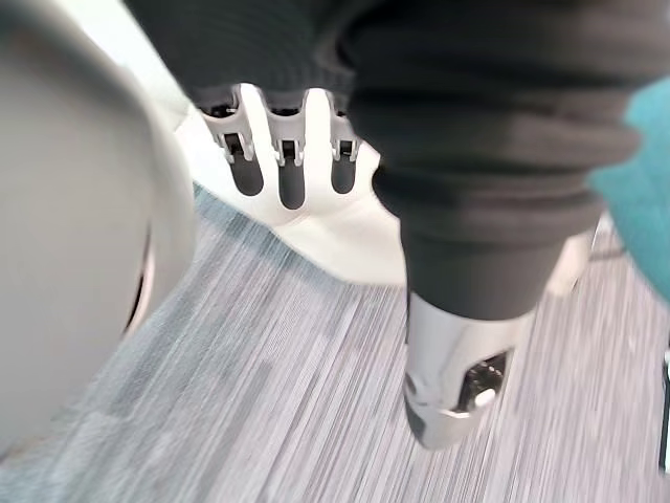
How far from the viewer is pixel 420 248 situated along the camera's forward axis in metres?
0.075

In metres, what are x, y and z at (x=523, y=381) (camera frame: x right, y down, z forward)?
(0.555, 0.372, 0.980)

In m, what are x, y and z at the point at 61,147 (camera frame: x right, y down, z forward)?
(-0.126, -0.051, 0.141)

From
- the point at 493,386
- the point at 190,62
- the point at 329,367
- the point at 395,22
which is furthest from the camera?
the point at 329,367

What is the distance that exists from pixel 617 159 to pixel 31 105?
19.4 centimetres

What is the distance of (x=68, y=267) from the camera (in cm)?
16.3

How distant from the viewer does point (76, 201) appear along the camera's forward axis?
15.5 centimetres

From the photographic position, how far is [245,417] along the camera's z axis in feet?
2.079

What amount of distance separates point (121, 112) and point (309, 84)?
0.154 m

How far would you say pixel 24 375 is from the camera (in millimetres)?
163

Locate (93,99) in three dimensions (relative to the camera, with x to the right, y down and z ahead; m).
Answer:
(-0.119, -0.077, 0.150)

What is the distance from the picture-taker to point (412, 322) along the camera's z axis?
102mm

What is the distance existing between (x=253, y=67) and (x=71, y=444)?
695mm

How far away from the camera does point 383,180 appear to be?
0.066m

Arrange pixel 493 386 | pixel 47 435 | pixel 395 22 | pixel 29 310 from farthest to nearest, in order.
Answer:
pixel 47 435, pixel 29 310, pixel 493 386, pixel 395 22

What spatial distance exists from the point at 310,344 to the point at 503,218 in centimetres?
69.0

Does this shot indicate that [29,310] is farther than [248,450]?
No

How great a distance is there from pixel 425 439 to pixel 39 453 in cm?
65.8

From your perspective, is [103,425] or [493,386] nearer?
[493,386]

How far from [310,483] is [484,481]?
1.716 ft

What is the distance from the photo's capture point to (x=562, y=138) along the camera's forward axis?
0.185 ft

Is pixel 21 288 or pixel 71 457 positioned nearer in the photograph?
pixel 21 288

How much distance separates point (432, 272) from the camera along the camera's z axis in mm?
79
